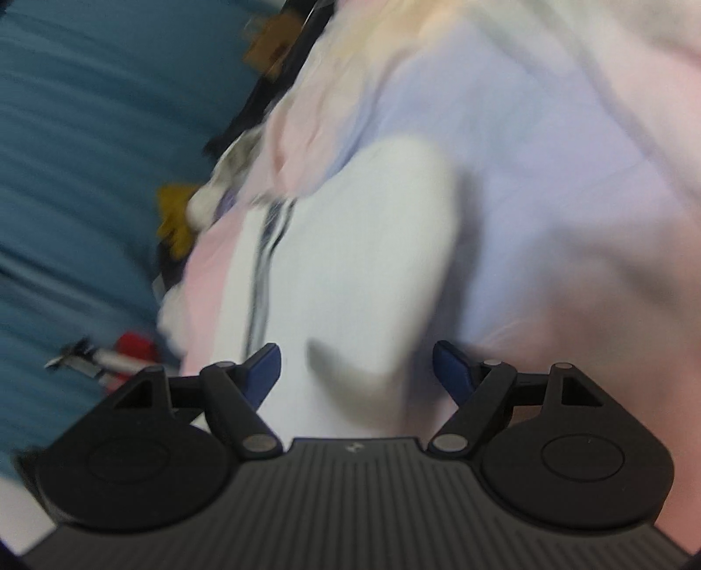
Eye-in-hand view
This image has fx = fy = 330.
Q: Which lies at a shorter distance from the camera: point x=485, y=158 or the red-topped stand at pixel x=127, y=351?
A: Point x=485, y=158
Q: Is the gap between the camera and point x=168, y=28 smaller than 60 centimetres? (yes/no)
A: No
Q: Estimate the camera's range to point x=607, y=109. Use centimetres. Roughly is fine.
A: Approximately 11 centimetres
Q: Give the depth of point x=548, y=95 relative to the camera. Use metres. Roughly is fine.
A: Approximately 0.14 metres
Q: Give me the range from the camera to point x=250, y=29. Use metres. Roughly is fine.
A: Approximately 1.18 metres
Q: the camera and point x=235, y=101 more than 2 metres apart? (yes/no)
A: No
